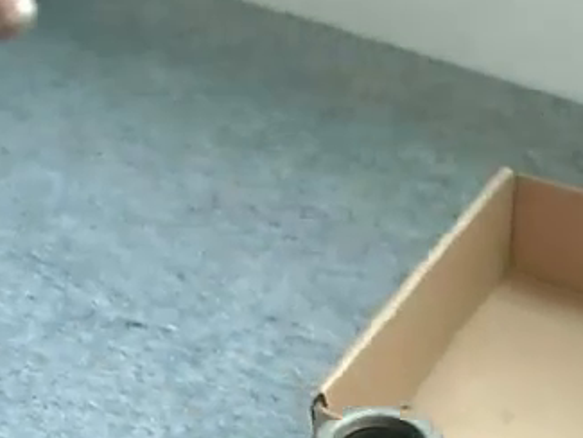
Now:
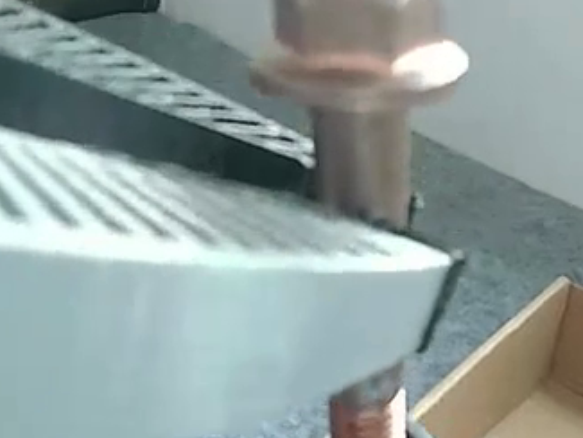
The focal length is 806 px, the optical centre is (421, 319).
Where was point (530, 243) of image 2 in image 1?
[482, 132]
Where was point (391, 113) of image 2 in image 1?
moved
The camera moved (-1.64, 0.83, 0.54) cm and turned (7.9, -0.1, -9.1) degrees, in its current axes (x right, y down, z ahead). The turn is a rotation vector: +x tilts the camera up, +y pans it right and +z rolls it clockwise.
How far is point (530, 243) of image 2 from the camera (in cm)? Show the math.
Match in image 1: (482, 132)
Lens distortion: small
Without the rotation = (482, 132) rotated by (-7.9, 0.1, 9.1) degrees = (502, 257)
Shift in x = 502 − 530 = -28 px
Pixels from centre = 502 − 421 = 81 px
Depth = (focal length × move right − pixels from centre × move ahead) / shift = (806 × (-1.64) − 81 × 0.54) / (-28) = (-1321.84 − 43.74) / (-28) = -1365.58 / (-28) = 48.8 cm
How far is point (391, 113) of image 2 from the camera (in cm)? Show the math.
Match in image 1: it moved, so can't triangulate
Depth ≈ 8.0 cm
